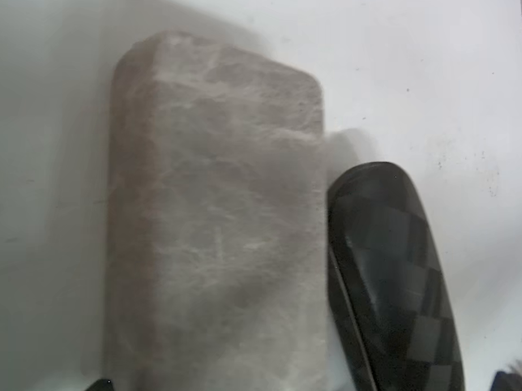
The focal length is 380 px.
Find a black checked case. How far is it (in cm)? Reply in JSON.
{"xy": [396, 303], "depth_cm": 17.0}
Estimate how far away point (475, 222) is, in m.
0.338
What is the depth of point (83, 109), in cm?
11.1
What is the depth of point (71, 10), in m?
0.110
